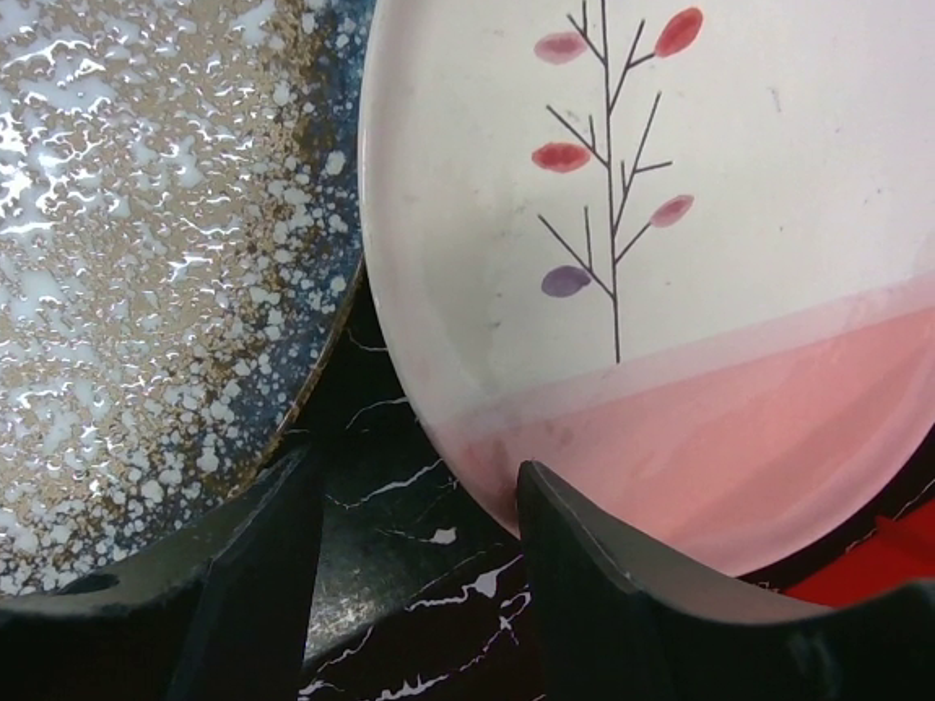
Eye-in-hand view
How far left/right must the TCP travel to sit in line with the speckled plate at (127, 244)? [centimeters] Left: 6.1 centimeters.
Please estimate the fingertips' distance from the pink-cream plate at (647, 207). [centimeters] Roughly 8.3 centimeters.
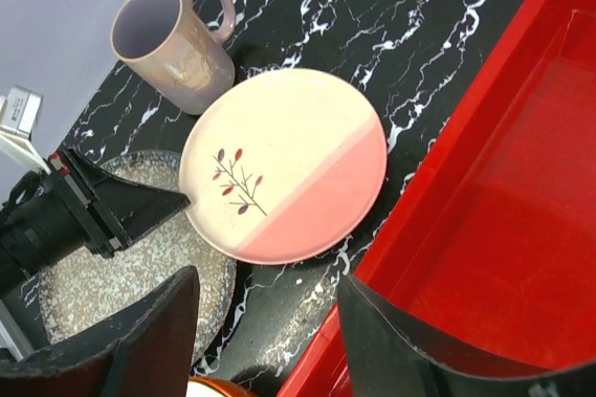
How far left/right must the TCP travel to sit in line with the speckled plate at (83, 289)? [centimeters] Left: 21.9 centimeters.
Please estimate the fingertips' distance from the mauve cup. [centimeters] Roughly 33.3 centimeters.
